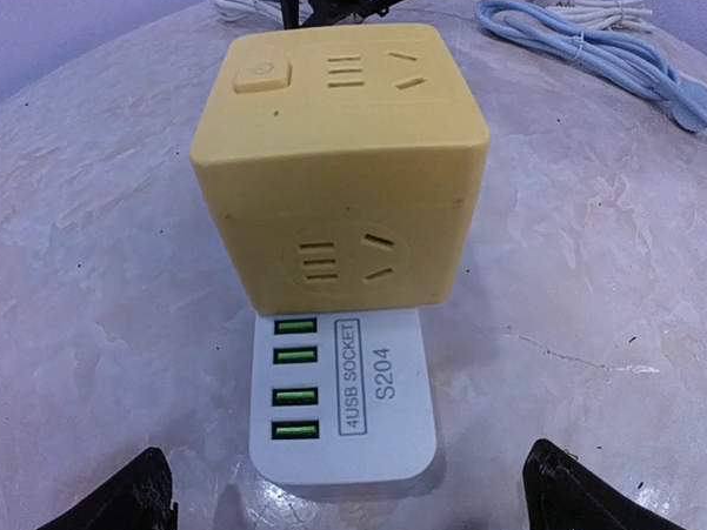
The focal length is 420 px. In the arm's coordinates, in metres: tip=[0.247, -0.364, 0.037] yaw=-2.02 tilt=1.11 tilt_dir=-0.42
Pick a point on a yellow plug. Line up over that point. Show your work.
Yellow plug: at (338, 151)
Spot straight below the gripper: (346, 471)
Error right in the picture ≈ 0.003 m
Error up in the picture ≈ 0.042 m
Picture right, in the arm's axes = (cos(yaw), sin(yaw)) = (cos(-2.02), sin(-2.02)) = (-0.434, -0.901)
Picture up, in the arm's axes = (-sin(yaw), cos(yaw)) = (0.901, -0.434)
Move = error right × picture right + error up × picture up = 0.003 × (-0.434, -0.901) + 0.042 × (0.901, -0.434) = (0.037, -0.021) m
Target = tip + move = (0.247, -0.364) + (0.037, -0.021) = (0.284, -0.385) m
Distance to move = √(0.037² + (-0.021)²) = 0.043 m
Lined up before moving (within 0.02 m)? 0.043 ≥ 0.02, so no
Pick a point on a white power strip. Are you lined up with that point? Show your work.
White power strip: at (344, 415)
Spot straight below the gripper: (346, 471)
Error right in the picture ≈ 0.000 m
Error up in the picture ≈ 0.014 m
Picture right, in the arm's axes = (cos(yaw), sin(yaw)) = (cos(-2.02), sin(-2.02)) = (-0.434, -0.901)
Picture up, in the arm's axes = (-sin(yaw), cos(yaw)) = (0.901, -0.434)
Move = error right × picture right + error up × picture up = 0.000 × (-0.434, -0.901) + 0.014 × (0.901, -0.434) = (0.013, -0.006) m
Target = tip + move = (0.247, -0.364) + (0.013, -0.006) = (0.260, -0.370) m
Distance to move = √(0.013² + (-0.006)²) = 0.014 m
Lined up (within 0.02 m)? 0.014 < 0.02, so yes
